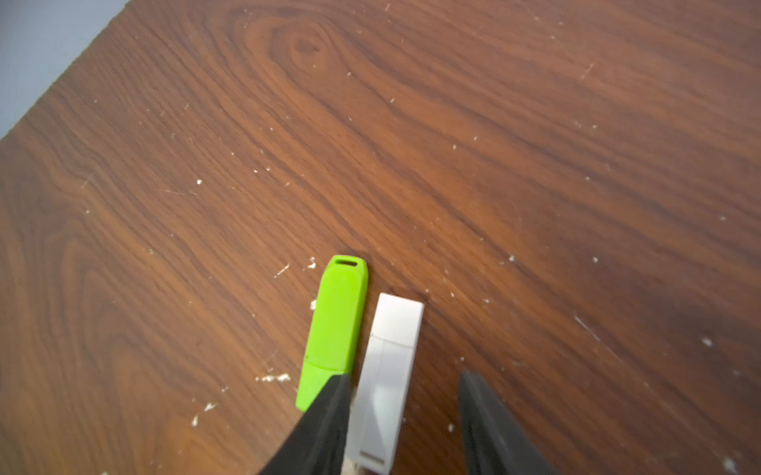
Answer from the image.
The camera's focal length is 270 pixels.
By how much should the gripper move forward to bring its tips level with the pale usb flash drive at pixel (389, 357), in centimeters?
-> 0.8 cm
